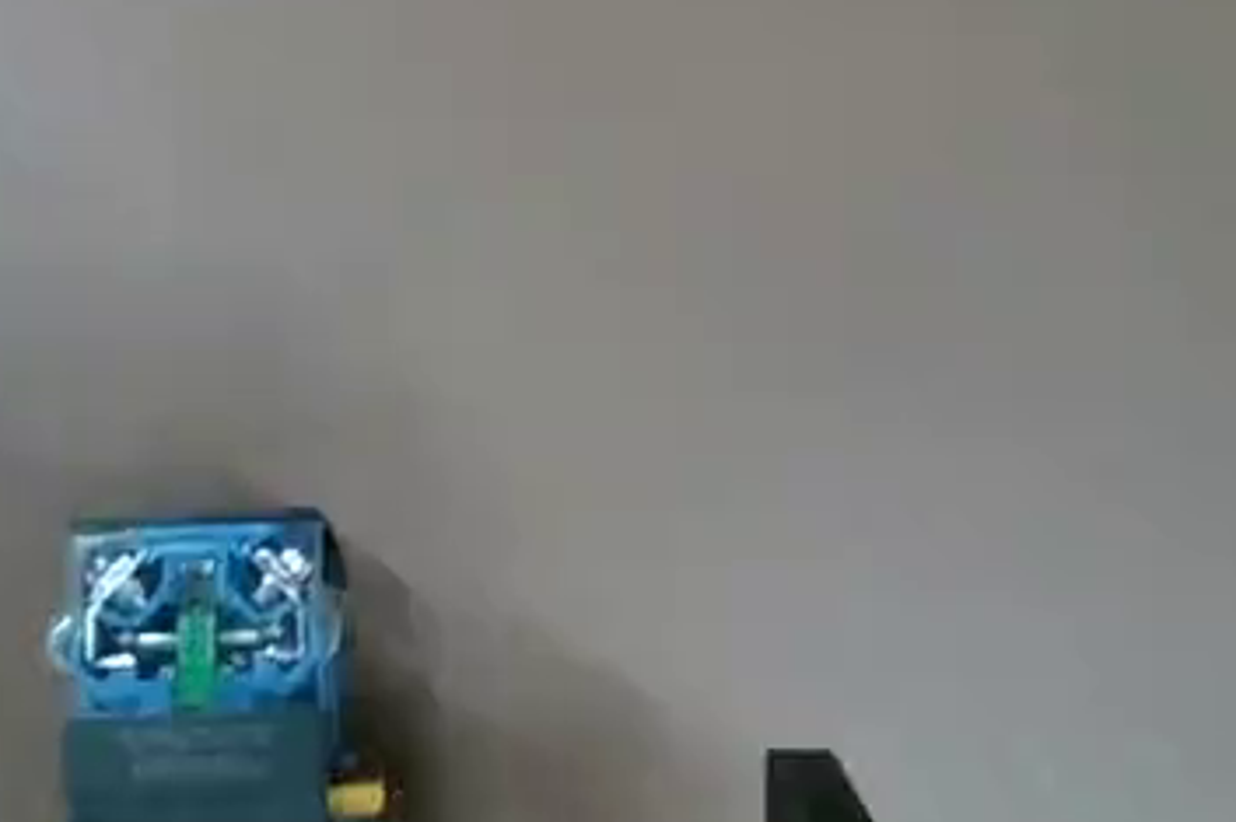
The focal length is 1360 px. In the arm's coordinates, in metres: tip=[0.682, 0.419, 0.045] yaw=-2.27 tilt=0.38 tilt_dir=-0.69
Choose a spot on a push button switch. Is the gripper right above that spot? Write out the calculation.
Push button switch: at (197, 795)
Spot straight below the gripper: (382, 767)
Error right in the image ≈ -0.020 m
Error up in the image ≈ -0.003 m
Image right, in the arm's axes = (cos(yaw), sin(yaw)) = (cos(-2.27), sin(-2.27)) = (-0.644, -0.765)
Image up, in the arm's axes = (-sin(yaw), cos(yaw)) = (0.765, -0.644)
Move = error right · image right + error up · image up = -0.020 · (-0.644, -0.765) + (-0.003) · (0.765, -0.644) = (0.011, 0.017) m
Target = tip + move = (0.682, 0.419) + (0.011, 0.017) = (0.693, 0.436) m
Length of the move = √(0.011² + 0.017²) = 0.02025 m
Lined up (within 0.02 m)? 0.02025 ≥ 0.02, so no
